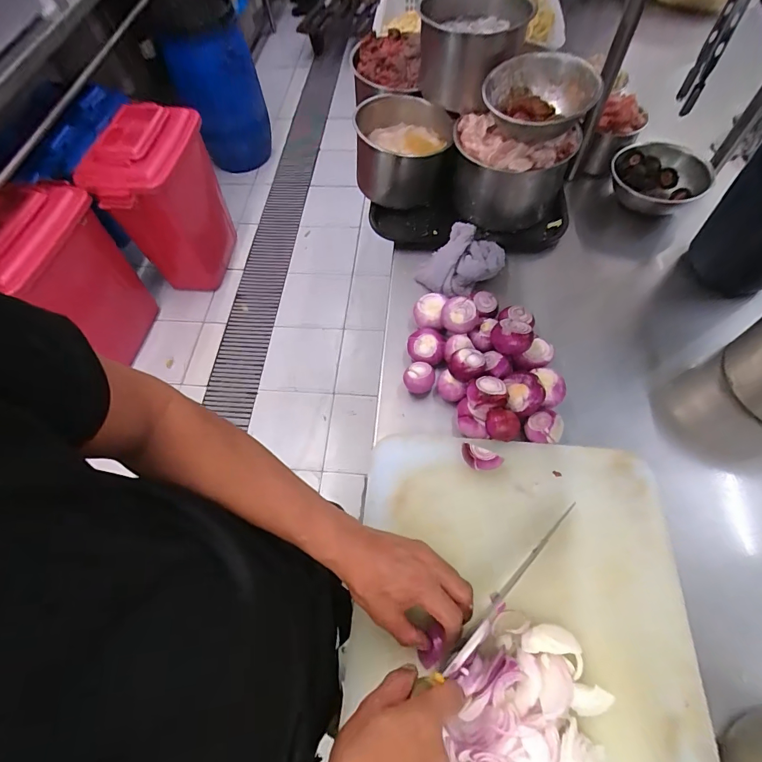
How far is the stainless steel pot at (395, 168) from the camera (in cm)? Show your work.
Endpoints: (403, 94), (403, 210)
Physical size ≈ 21.0 cm
Size in the image = 210 − 94 = 116 px
Focal length ≈ 410 px
Depth = focal length × physical size ÷ size in the image = 410 × 21.0 ÷ 116 = 74.2 cm
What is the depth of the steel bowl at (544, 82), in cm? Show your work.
Endpoints: (481, 93), (602, 93)
Physical size ≈ 17.5 cm
Size in the image = 602 − 481 = 121 px
Depth = focal length × physical size ÷ size in the image = 410 × 17.5 ÷ 121 = 59.3 cm
